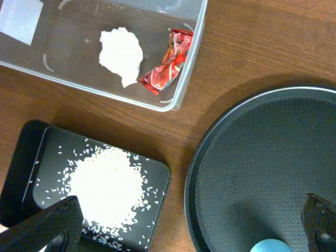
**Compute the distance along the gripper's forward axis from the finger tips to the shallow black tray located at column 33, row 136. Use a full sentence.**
The gripper's remaining advance to be level with the shallow black tray located at column 33, row 136 is 28.6 centimetres.

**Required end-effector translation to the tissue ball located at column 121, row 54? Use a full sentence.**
In the tool frame, the tissue ball located at column 121, row 54 is offset from the fingertips by 12.5 centimetres to the left, 1.2 centimetres up and 33.1 centimetres forward.

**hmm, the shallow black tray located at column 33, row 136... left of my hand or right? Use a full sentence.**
Relative to the gripper, the shallow black tray located at column 33, row 136 is on the left.

